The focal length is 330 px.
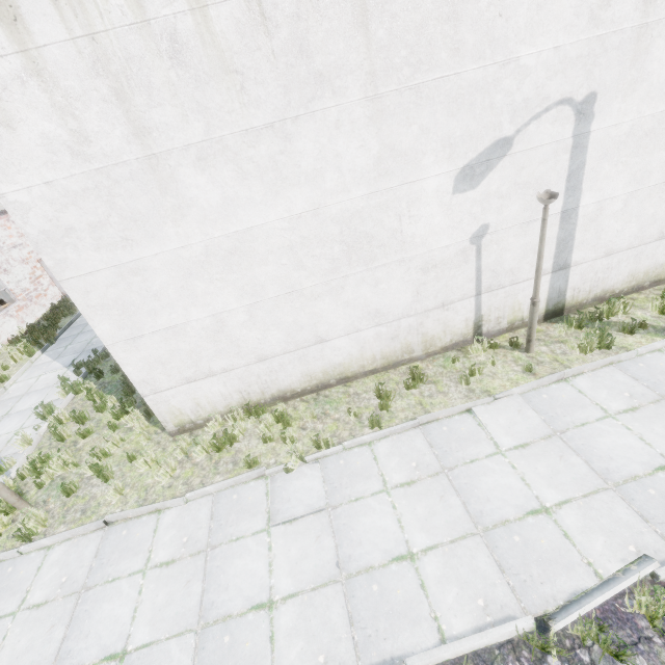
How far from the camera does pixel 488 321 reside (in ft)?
25.3

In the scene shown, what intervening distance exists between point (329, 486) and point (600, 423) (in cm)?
466

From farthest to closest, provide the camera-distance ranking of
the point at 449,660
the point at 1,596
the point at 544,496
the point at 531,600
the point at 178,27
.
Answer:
the point at 1,596
the point at 544,496
the point at 178,27
the point at 531,600
the point at 449,660

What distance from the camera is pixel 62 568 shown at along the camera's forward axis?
5539 millimetres

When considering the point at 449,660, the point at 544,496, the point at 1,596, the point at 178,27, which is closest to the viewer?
the point at 449,660

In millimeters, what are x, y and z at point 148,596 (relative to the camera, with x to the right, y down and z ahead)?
(-2708, 3883, 4883)

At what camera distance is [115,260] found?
5.51 meters

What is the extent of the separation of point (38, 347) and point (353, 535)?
15.2 metres

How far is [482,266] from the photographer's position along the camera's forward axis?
6.95 meters

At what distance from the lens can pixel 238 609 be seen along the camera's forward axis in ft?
14.8

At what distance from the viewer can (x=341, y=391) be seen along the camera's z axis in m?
7.61

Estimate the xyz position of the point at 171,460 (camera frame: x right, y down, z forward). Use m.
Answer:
(-3.19, 2.55, 6.62)

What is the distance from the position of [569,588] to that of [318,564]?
10.2ft

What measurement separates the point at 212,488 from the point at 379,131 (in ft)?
22.3

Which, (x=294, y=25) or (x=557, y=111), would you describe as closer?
(x=294, y=25)

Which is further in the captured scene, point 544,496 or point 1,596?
point 1,596

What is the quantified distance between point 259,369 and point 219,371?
808 mm

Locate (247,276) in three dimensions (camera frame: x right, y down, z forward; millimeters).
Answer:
(-1549, -1017, 6082)

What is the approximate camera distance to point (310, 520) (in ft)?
17.2

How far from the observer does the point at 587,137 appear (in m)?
6.04

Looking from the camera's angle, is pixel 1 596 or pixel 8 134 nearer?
pixel 8 134

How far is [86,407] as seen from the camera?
30.7 ft

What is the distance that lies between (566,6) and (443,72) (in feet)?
6.68
